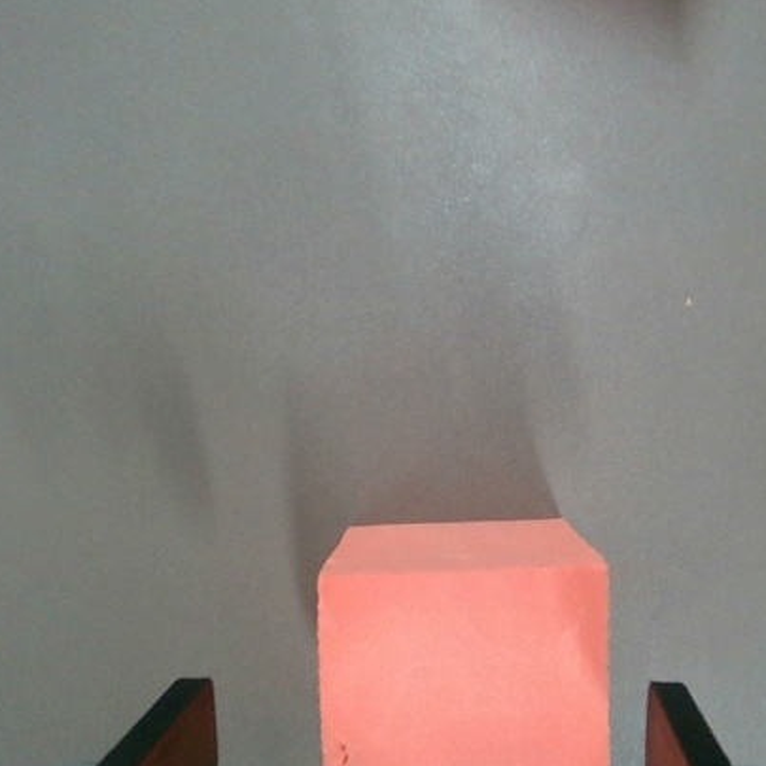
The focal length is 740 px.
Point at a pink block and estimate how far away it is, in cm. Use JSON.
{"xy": [464, 632], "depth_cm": 15.4}
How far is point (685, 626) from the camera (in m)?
0.218
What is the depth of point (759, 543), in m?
0.217
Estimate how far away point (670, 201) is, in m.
0.205
